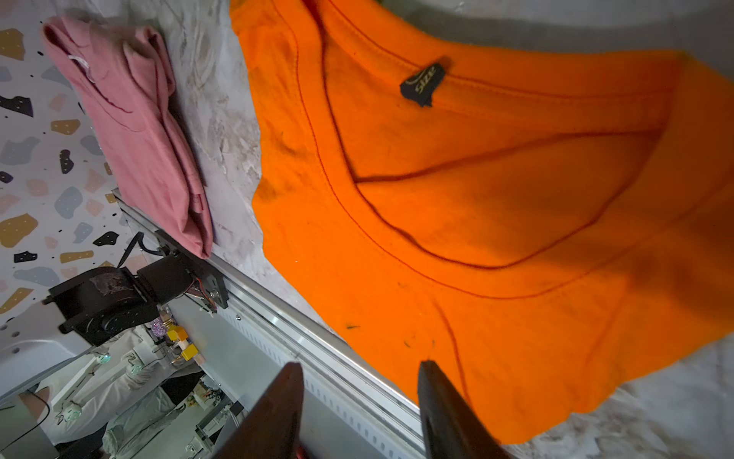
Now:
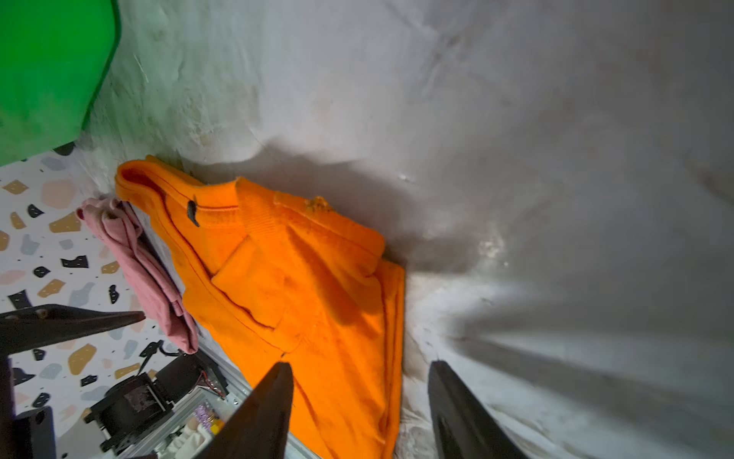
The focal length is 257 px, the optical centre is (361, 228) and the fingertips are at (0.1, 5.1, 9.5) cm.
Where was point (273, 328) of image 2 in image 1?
[480, 266]
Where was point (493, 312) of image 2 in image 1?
out of view
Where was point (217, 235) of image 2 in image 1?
[463, 128]
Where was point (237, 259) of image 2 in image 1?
[473, 169]
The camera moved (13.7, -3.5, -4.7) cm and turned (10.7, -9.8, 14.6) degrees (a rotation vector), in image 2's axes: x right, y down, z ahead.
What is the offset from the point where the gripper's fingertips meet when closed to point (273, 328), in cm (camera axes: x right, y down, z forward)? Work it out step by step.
In image 1: (480, 266)
Lens distortion: small
Without the rotation = (480, 266) rotated by (-10.7, 9.8, -14.6) degrees = (558, 281)
Disparity in x = 558 - 273 = 285 px
Pixels from centre = 558 - 361 = 197 px
Depth = (focal length × move right - pixels from centre × move ahead) / disparity = (257 × 13.7 - 197 × (-4.7)) / 285 = (3520.9 - (-925.9)) / 285 = 4446.8 / 285 = 15.6 cm
Right of the camera ≈ -5.4 cm
Down from the camera ≈ 5.7 cm
Offset = (right, down, depth) - fingertips = (-5.4, 5.7, 15.6) - (0.1, 5.1, 9.5) = (-5.5, 0.6, 6.1) cm
Is that point where the fingertips would close? no
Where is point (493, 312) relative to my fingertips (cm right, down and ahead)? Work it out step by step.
In image 1: out of view, so can't triangulate
Estimated depth ≈ 8.2 cm
Right of the camera ≈ 4.2 cm
Down from the camera ≈ 2.5 cm
Offset = (right, down, depth) - fingertips = (4.2, 2.5, 8.2) - (0.1, 5.1, 9.5) = (4.1, -2.6, -1.3) cm
Is that point where the fingertips would close? no
